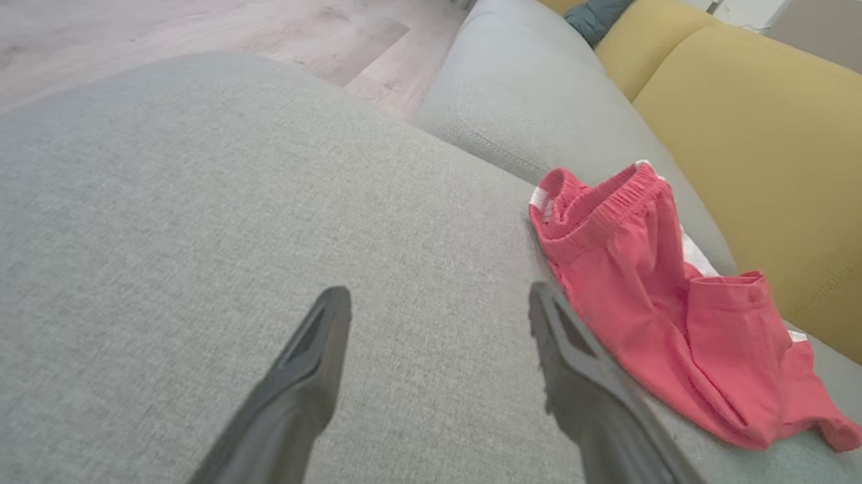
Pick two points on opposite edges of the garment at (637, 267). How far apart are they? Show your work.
Real span ≈ 26.5 cm
Edges: (545, 176), (803, 430)
Span in pixels = √((803 - 545)² + (430 - 176)²) = 362 px
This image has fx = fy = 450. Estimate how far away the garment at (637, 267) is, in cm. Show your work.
Distance = focal length × real span / span in pixels = 450 × 26.5 / 362 = 32.9 cm
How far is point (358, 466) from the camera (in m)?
0.180
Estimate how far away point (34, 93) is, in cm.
77.2
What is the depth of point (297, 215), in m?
0.266
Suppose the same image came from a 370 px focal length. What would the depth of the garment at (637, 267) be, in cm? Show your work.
Distance = focal length × real span / span in pixels = 370 × 26.5 / 362 = 27.1 cm
